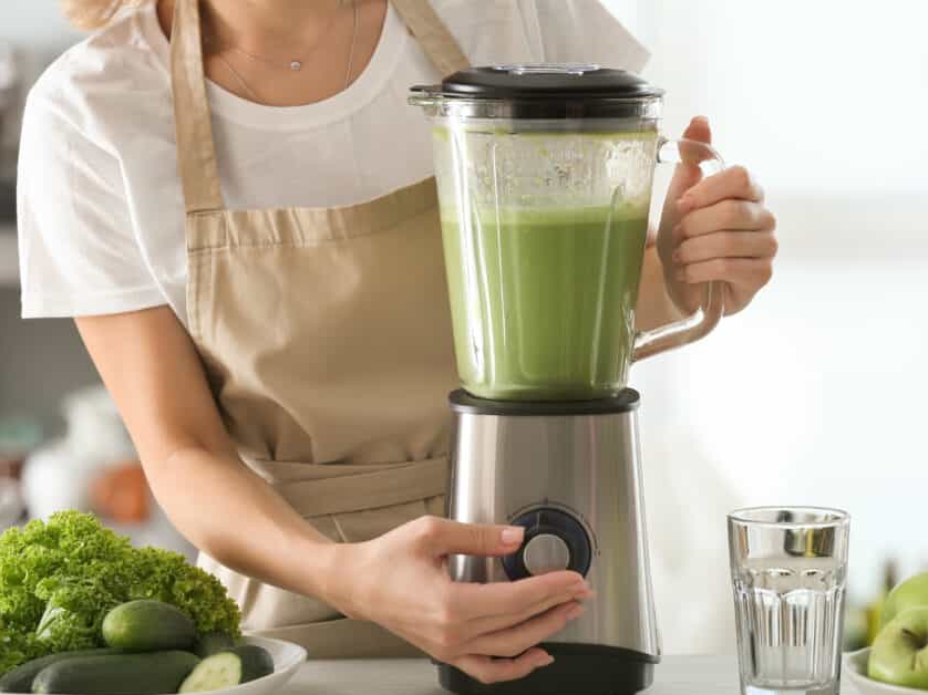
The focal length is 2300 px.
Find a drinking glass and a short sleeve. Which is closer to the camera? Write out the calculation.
Drinking glass: at (789, 604), depth: about 141.7 cm
Short sleeve: at (74, 217), depth: about 173.0 cm
Compare the depths: 141.7 < 173.0
Closer: drinking glass
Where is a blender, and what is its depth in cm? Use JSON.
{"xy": [555, 345], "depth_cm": 145.4}
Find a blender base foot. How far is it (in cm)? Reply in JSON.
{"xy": [563, 677], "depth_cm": 145.0}
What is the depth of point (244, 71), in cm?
177.4
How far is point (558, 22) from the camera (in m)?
1.853
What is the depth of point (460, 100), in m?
1.426
